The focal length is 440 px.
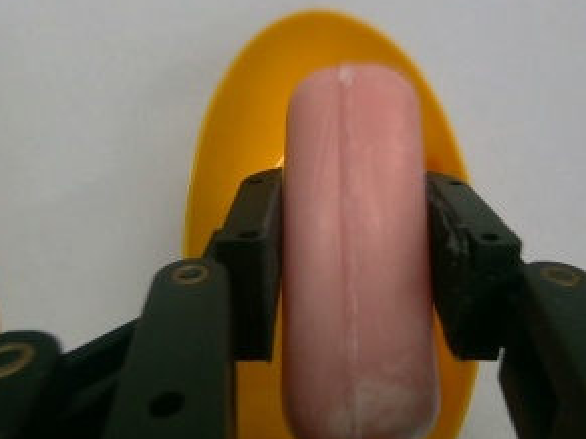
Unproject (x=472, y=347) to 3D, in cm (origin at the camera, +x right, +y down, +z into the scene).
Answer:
(3.4, 2.5, 8.1)

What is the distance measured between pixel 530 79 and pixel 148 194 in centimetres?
16.6

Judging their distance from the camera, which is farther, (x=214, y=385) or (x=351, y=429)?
(x=351, y=429)

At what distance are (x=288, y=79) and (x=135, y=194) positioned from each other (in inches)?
3.05

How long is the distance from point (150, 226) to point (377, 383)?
0.380ft

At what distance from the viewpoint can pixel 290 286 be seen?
8.8 cm

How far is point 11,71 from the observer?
18.5cm

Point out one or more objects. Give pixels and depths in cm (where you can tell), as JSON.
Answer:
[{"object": "pink rounded bar", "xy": [353, 278]}, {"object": "orange oval dish", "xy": [228, 158], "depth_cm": 12.3}]

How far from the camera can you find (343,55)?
130mm

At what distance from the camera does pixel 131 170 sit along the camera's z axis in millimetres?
174

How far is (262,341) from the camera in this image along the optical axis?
8.6 centimetres

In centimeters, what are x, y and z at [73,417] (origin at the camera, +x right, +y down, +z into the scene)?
(-3.1, 2.8, 6.4)

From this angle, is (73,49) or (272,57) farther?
(73,49)

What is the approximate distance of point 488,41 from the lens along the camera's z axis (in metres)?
0.186

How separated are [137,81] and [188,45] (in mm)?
26

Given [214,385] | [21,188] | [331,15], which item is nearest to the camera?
[214,385]

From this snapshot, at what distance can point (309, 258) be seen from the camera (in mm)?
86

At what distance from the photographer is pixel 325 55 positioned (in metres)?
0.131
